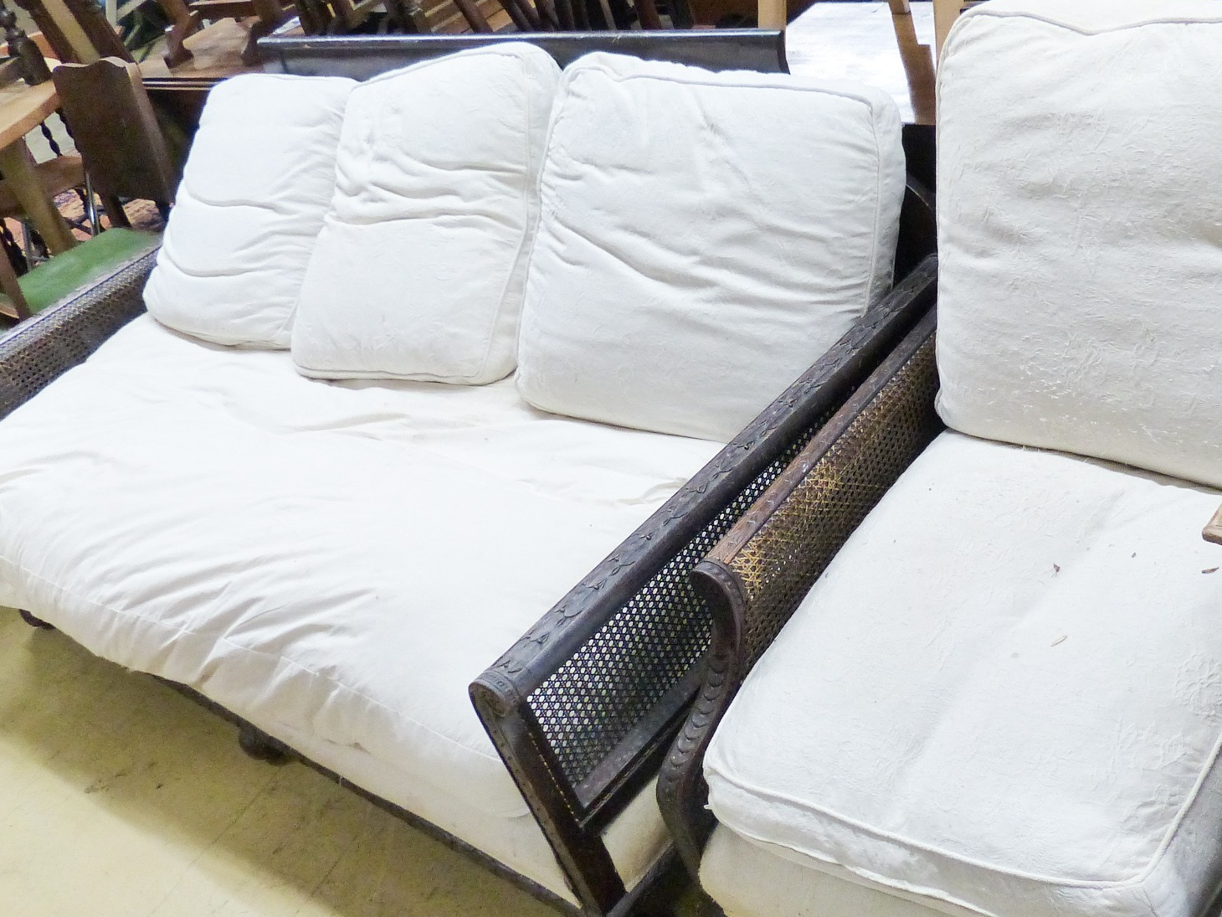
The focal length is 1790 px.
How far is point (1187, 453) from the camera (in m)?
2.00
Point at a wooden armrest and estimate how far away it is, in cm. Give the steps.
Position in the image: (656, 615)
Edges: (527, 795), (934, 255)
Span in pixels = √((934 - 527)² + (795 - 255)²) = 676 px
Actual span ≈ 80.0 cm
Distance from the camera = focal length × actual span / span in pixels = 1790 × 80.0 / 676 = 211.8 cm
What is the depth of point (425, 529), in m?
2.37
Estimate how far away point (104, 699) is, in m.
3.01
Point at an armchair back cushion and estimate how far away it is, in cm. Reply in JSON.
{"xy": [1162, 214], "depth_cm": 193.8}
